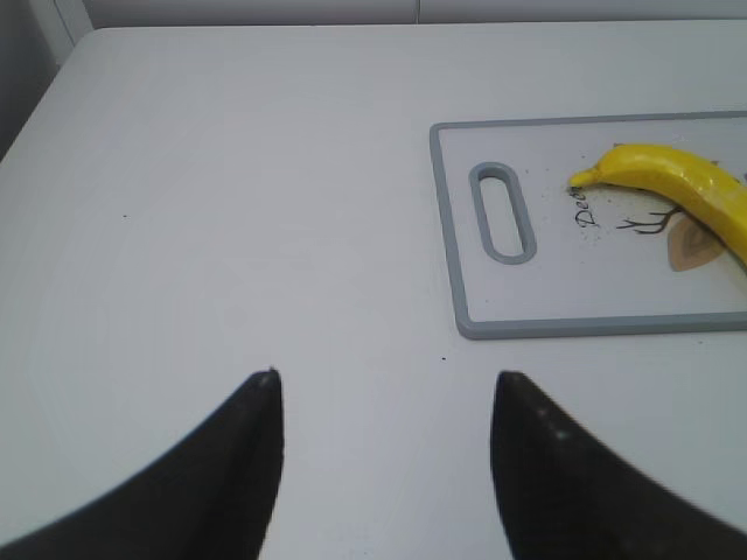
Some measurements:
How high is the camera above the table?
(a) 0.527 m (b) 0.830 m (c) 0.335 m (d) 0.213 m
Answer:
c
